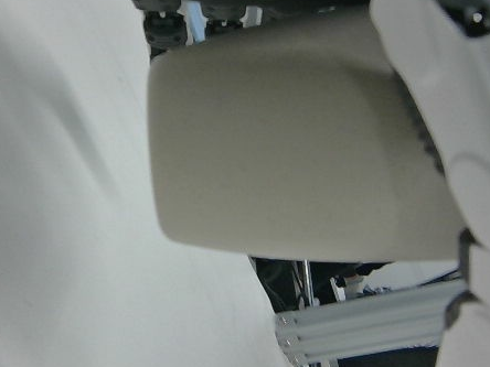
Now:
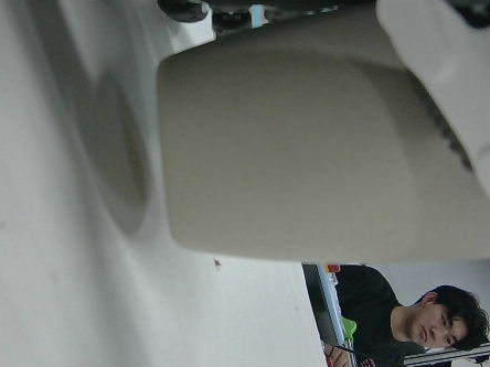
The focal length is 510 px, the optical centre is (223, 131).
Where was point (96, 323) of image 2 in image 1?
out of view
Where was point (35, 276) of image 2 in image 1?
out of view
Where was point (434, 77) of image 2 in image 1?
moved
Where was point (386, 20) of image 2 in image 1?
moved
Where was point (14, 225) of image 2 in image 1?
out of view
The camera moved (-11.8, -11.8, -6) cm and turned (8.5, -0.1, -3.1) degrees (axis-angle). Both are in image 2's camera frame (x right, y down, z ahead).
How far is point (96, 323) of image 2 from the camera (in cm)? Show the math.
Match in image 1: out of view, so can't triangulate
Depth by eye ≈ 11.0 cm
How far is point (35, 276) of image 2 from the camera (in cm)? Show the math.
Match in image 1: out of view, so can't triangulate
Depth by eye ≈ 9.3 cm
